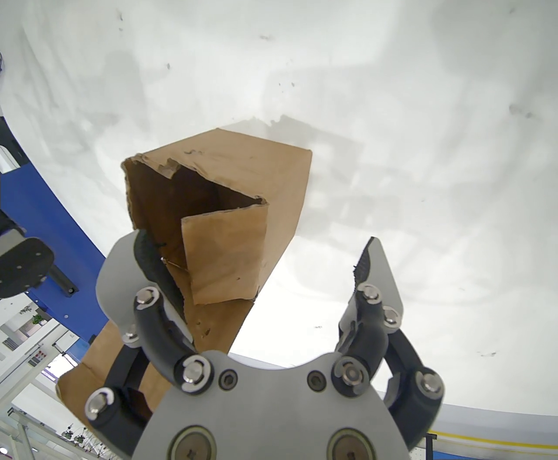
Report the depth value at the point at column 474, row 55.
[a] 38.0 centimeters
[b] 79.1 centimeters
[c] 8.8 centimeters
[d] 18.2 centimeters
c

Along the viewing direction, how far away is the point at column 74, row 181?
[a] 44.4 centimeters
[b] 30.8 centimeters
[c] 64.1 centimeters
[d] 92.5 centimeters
b

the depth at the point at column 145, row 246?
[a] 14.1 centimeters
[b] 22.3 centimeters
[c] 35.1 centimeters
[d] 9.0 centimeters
d

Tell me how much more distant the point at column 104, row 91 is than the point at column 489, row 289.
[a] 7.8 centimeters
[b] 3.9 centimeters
b

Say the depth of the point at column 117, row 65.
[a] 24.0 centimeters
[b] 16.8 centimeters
b

